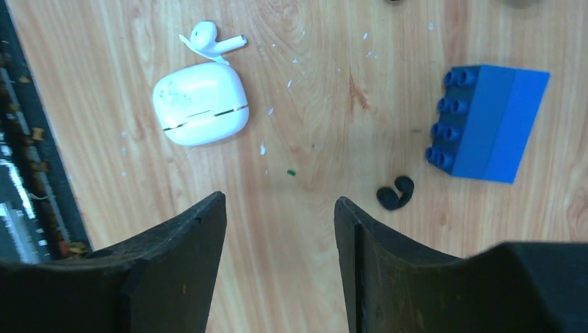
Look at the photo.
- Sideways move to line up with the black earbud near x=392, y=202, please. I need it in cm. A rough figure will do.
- right 7 cm
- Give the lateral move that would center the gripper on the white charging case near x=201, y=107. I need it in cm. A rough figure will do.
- left 5 cm
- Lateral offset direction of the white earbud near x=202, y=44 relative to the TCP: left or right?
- left
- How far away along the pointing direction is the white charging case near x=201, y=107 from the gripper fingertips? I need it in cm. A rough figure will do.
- 5 cm
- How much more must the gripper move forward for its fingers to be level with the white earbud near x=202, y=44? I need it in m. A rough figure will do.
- 0.08 m
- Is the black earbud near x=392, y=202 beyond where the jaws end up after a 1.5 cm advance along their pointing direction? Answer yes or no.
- yes
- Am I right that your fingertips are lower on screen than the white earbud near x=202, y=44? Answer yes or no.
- yes
